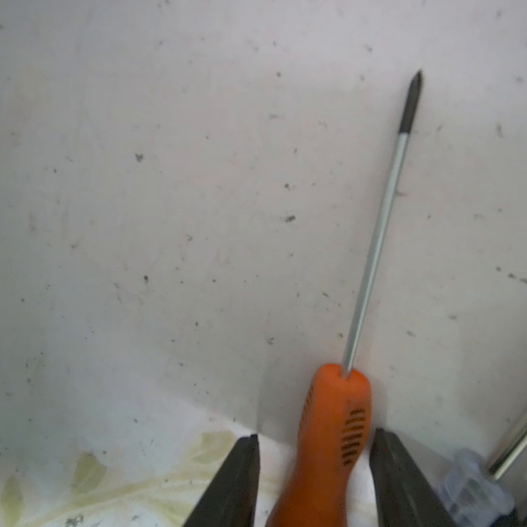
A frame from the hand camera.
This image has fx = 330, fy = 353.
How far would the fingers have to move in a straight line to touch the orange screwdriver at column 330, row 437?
roughly 13 millimeters

